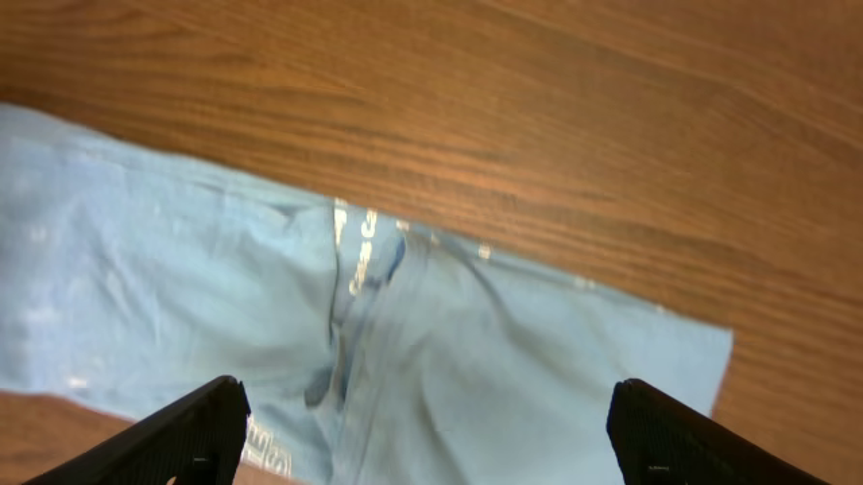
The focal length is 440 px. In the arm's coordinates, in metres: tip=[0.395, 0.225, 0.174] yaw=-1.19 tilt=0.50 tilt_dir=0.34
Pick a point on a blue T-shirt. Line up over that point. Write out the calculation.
Blue T-shirt: at (429, 356)
Going straight down, the gripper lands at: (422, 316)
Gap right in the image ≈ 0.004 m
Gap up in the image ≈ -0.025 m
Image right, in the arm's axes = (cos(yaw), sin(yaw)) = (cos(-1.19), sin(-1.19)) = (0.372, -0.928)
Image up, in the arm's axes = (-sin(yaw), cos(yaw)) = (0.928, 0.372)
Move = gap right · image right + gap up · image up = 0.004 · (0.372, -0.928) + (-0.025) · (0.928, 0.372) = (-0.022, -0.013) m
Goal = tip + move = (0.395, 0.225) + (-0.022, -0.013) = (0.373, 0.212) m
Length of the move = √((-0.022)² + (-0.013)²) = 0.026 m
Already lined up (within 0.02 m)? 0.026 ≥ 0.02, so no
